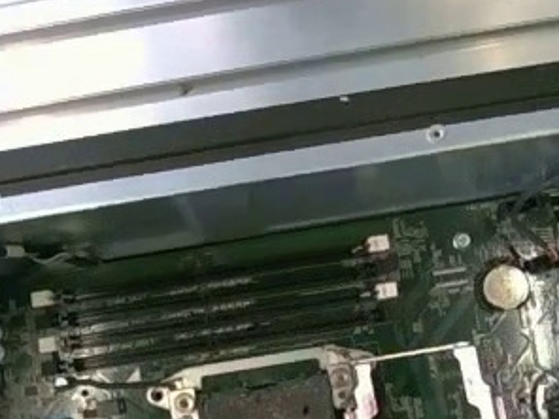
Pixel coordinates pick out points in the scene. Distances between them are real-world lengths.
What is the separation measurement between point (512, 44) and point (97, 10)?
20.7 centimetres

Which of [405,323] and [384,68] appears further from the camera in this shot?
[384,68]

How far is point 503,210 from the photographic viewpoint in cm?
34.2

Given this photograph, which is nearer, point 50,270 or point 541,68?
point 541,68

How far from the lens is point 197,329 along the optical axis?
33.1 centimetres

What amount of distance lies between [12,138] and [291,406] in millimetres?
190

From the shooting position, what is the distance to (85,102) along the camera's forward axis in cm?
37.6

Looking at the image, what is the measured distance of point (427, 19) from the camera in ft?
1.258

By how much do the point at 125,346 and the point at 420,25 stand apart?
0.694 ft

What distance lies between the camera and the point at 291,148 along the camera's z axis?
0.195 meters

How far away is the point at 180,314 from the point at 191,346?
1.5 cm

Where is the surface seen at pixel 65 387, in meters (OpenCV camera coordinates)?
(-0.095, 0.079, 0.325)

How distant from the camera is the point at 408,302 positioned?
33.6 cm

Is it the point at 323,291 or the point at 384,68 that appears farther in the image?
the point at 384,68

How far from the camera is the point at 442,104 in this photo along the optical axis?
19.7 cm

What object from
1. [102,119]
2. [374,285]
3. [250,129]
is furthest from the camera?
[102,119]

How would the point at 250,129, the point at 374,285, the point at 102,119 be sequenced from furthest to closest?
the point at 102,119
the point at 374,285
the point at 250,129

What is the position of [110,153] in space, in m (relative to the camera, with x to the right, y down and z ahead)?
(-0.043, -0.014, 0.193)

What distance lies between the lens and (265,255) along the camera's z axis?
33.7 centimetres

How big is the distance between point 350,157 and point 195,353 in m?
0.165

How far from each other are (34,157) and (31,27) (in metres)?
0.215

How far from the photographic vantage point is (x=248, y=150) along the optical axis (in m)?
0.195

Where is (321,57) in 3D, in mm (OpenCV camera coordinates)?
(21, -74, 380)
